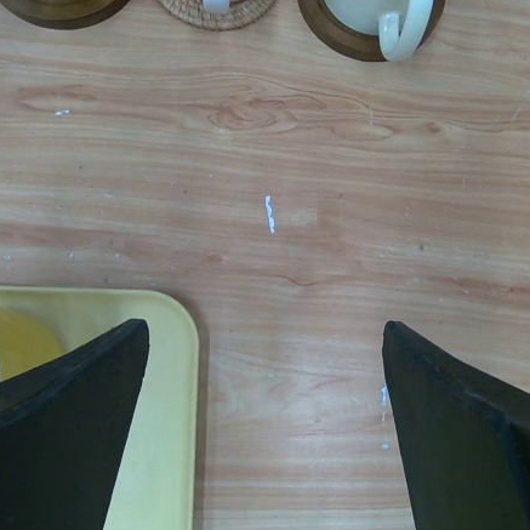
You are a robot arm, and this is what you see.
Query: how far is the tan woven round coaster at (x=188, y=13) in front of gripper along the direction its pointing
In cm, please. Roughly is fine. Reply in plain English.
Result: Roughly 27 centimetres.
Query: How far must the end effector move forward until its tips are level with the dark brown round coaster at (x=73, y=5), in cm? Roughly is fine. Reply in plain English.
Result: 26 centimetres ahead.
Query: How distant is the pink mug from the gripper fingertips, in cm? Roughly is fine. Reply in plain English.
Result: My estimate: 21 centimetres.
Query: Determine whether the gripper is lined up with the tan woven round coaster at (x=188, y=13) to a tolerance of 2.6 centimetres. Write 1 for yes and 0 for no.
Result: 0
Query: For the dark brown round coaster at (x=73, y=5), what's the left/right correction for the gripper, in cm? Roughly is fine. Reply in plain English.
Result: It's 14 centimetres to the left.
